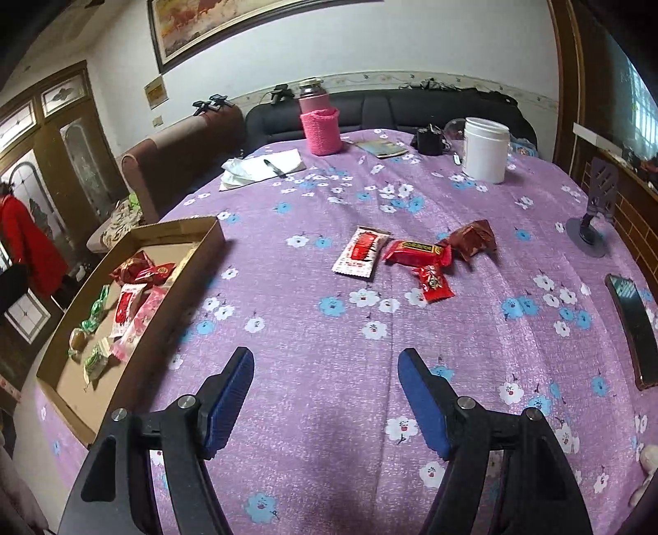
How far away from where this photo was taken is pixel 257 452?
0.139m

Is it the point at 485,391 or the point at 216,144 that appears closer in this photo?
the point at 485,391

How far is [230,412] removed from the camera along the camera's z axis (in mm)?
80

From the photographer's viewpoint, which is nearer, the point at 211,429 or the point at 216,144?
the point at 211,429

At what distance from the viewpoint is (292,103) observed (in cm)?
128.9

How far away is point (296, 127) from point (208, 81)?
1.019 metres

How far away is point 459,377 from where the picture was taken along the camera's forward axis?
0.509 ft

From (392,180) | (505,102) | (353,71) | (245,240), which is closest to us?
(245,240)

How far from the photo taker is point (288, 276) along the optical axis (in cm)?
25.7

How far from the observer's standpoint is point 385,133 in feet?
1.830

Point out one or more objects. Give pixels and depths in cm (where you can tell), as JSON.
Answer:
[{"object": "long red bar", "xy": [415, 251], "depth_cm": 22.9}, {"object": "purple tablecloth", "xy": [329, 412], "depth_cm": 15.6}, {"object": "white-and-red packet", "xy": [362, 251], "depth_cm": 24.9}, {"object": "small red candy", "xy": [434, 282], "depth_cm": 20.8}, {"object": "tray", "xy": [198, 231], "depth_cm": 31.4}, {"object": "dark phone-like slab", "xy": [633, 321]}]

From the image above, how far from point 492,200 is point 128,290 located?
0.518 meters

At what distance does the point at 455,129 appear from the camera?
1.394ft

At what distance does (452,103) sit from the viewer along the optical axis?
39.59 inches

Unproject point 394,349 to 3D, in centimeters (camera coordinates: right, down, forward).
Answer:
(5.2, 4.9, 18.2)

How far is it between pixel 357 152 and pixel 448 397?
521 mm

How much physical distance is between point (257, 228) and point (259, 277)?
0.346 feet

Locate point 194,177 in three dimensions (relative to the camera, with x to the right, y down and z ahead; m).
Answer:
(-0.813, -0.659, 1.318)
